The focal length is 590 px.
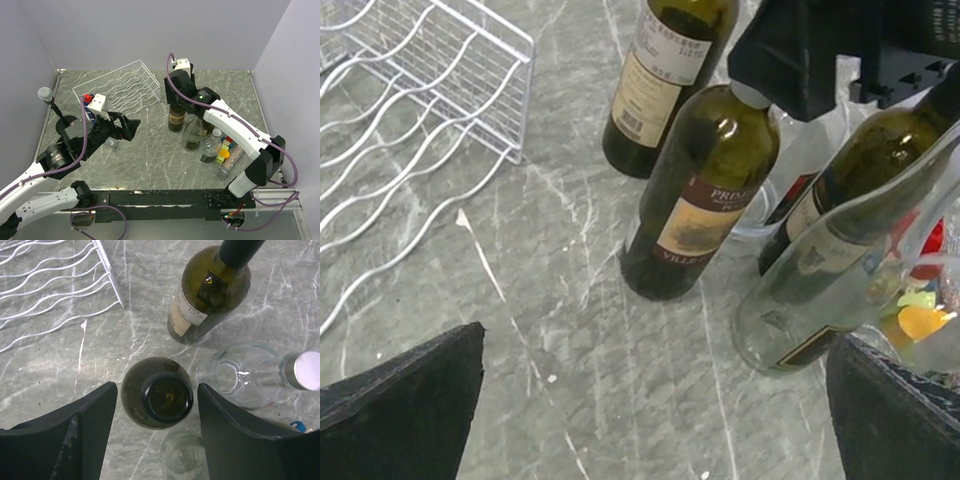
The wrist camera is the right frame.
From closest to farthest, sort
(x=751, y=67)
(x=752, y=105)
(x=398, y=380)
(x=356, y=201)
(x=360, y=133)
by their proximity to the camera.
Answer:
(x=398, y=380)
(x=751, y=67)
(x=752, y=105)
(x=356, y=201)
(x=360, y=133)

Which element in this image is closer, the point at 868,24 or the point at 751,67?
the point at 868,24

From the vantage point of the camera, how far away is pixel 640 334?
0.509 meters

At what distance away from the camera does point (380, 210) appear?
1.653 ft

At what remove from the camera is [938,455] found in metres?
0.084

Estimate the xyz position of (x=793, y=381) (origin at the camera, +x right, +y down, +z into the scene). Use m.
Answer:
(0.139, 0.128, 0.521)

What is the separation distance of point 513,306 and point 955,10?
0.382 meters

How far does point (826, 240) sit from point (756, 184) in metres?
0.065

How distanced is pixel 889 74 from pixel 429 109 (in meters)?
0.449

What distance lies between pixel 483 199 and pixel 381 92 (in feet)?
0.487

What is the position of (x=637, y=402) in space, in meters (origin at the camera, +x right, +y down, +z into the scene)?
(-0.002, 0.132, 0.476)

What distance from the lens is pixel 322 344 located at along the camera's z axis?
0.441 metres

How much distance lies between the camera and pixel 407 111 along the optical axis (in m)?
0.573

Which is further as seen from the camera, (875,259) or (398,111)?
(398,111)

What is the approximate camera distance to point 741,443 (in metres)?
0.478

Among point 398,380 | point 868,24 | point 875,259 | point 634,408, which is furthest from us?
point 634,408

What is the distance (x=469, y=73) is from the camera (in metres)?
0.617

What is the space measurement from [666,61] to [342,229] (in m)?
0.294

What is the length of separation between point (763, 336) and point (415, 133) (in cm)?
36.4

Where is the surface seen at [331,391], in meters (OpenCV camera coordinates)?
(-0.051, 0.025, 0.100)

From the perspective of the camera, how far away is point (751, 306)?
19.37 inches

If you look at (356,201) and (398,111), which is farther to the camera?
(398,111)

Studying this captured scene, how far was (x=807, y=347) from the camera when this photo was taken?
45.6 cm
